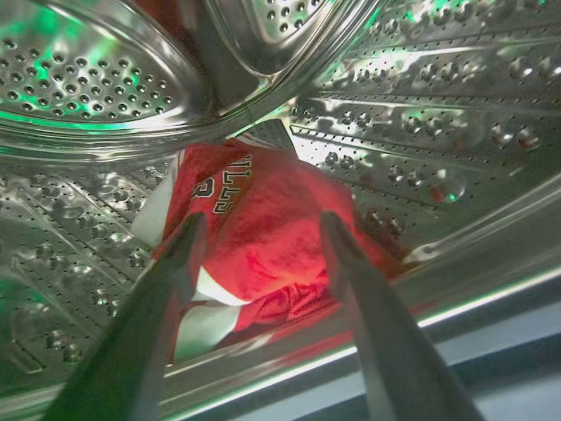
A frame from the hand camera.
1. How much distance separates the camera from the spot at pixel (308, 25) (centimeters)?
Approximately 32.3cm.
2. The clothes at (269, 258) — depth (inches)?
6.5in.
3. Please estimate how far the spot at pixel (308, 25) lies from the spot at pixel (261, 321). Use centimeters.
approx 31.9cm
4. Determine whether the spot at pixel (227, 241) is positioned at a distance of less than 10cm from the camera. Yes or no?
No.
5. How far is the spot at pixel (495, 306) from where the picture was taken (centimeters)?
12.9cm from the camera.
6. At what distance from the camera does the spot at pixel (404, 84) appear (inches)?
I'd estimate 11.1in.
